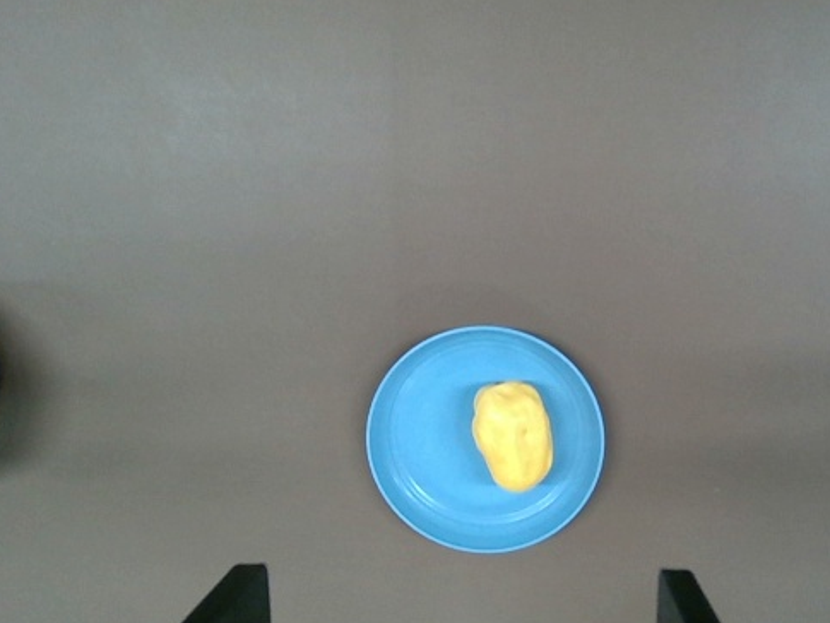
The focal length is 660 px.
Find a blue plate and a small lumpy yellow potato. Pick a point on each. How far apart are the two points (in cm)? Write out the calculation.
Blue plate: at (426, 461), depth ≈ 56.9 cm
Small lumpy yellow potato: at (510, 427), depth ≈ 51.3 cm
Offset in the image plane ≈ 8.1 cm
Depth offset = 56.9 − 51.3 = 5.6 cm
Total distance = √(offset in the image plane² + depth offset²) = √(8.1² + 5.6²) = 9.8 cm
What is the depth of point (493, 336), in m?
0.542
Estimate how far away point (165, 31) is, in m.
0.516
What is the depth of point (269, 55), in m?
0.518
